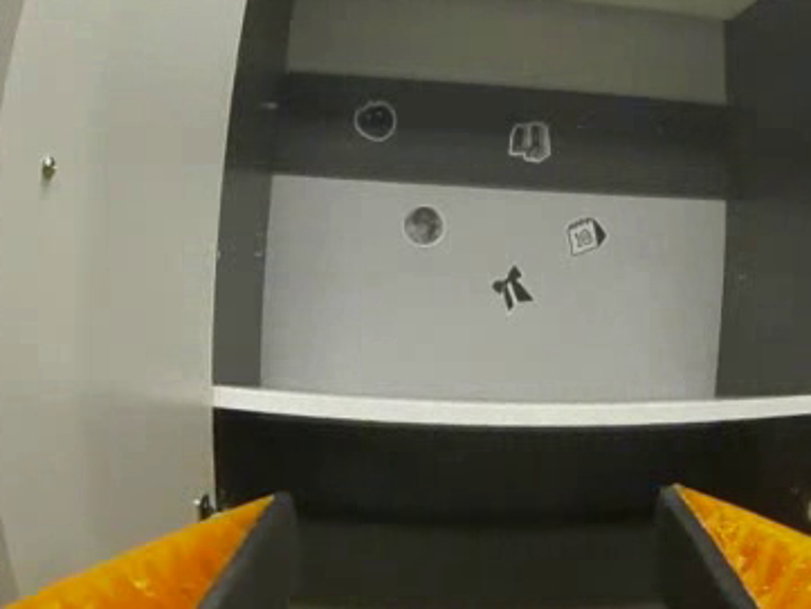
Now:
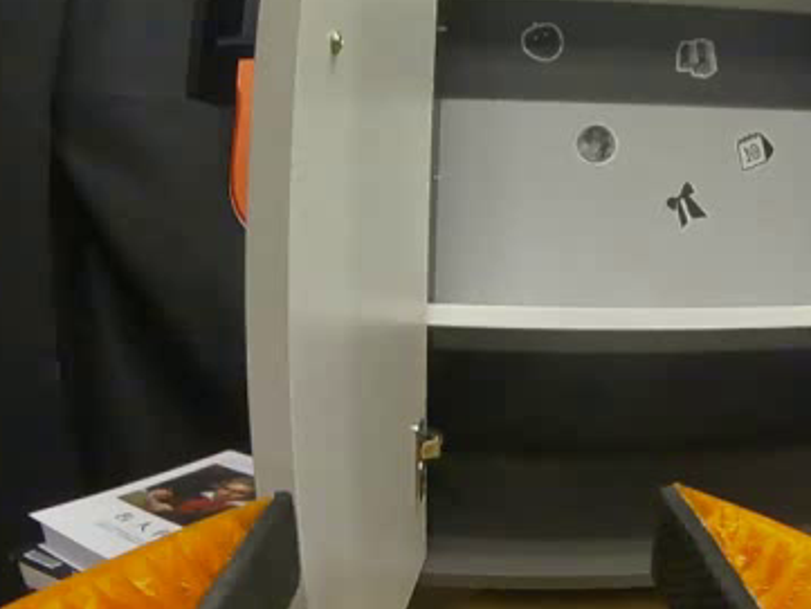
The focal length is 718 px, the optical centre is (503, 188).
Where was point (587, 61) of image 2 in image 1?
[419, 142]
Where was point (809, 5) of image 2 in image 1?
[654, 88]
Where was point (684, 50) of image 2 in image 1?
[518, 133]
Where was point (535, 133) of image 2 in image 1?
[362, 213]
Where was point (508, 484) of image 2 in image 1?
[332, 556]
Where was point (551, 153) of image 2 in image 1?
[377, 234]
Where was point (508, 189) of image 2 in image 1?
[331, 269]
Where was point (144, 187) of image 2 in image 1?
out of view
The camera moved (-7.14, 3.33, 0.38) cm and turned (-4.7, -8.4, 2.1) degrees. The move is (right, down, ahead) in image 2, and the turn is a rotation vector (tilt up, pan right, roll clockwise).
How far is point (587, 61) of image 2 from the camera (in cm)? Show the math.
In image 1: (419, 142)
Lens distortion: too large to triangulate
Depth: about 70.5 cm
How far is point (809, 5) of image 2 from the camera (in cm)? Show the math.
In image 1: (654, 88)
Lens distortion: too large to triangulate
Depth: about 69.2 cm
